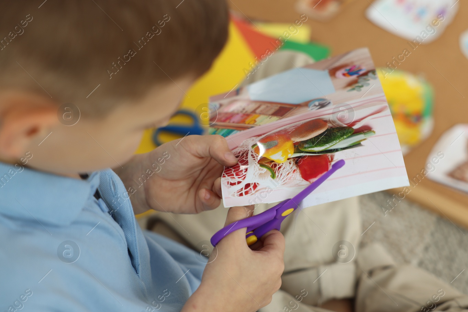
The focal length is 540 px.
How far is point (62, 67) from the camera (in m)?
0.31
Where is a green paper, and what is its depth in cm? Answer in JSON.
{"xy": [308, 49], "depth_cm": 79.1}
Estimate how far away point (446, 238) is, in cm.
65.5
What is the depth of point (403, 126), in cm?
72.7
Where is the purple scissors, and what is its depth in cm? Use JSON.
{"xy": [271, 214], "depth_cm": 40.3}
